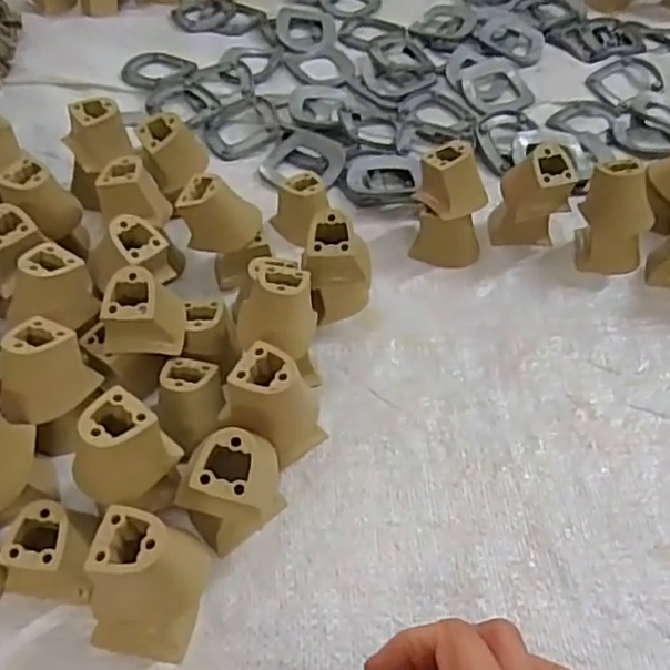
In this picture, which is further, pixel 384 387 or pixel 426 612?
pixel 384 387

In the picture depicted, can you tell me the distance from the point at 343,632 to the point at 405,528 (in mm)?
62

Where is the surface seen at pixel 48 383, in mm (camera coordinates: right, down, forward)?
(-146, 25, 360)

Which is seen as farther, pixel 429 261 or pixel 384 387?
pixel 429 261

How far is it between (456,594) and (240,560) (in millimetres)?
108

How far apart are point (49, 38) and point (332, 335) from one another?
45.1 cm

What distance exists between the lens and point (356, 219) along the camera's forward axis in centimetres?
52.4

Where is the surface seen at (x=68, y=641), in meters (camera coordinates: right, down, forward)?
(-0.124, 0.143, 0.329)

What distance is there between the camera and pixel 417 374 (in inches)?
16.98

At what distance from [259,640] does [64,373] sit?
0.164m

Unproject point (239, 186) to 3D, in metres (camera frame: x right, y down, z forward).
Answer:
(-0.074, -0.114, 0.546)

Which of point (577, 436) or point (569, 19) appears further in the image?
point (569, 19)

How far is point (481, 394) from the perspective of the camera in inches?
16.72

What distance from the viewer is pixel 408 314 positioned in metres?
0.464

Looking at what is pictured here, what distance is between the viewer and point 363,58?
663 millimetres

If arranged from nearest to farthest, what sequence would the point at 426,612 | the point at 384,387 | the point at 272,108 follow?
the point at 426,612 → the point at 384,387 → the point at 272,108

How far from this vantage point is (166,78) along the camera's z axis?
0.623 metres

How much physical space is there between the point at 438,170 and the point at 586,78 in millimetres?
279

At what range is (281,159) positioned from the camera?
22.47 inches

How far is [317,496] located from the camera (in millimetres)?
378

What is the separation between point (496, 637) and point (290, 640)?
0.095 m

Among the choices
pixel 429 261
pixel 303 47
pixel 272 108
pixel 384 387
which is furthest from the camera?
pixel 303 47

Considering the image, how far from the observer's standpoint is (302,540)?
0.362 m
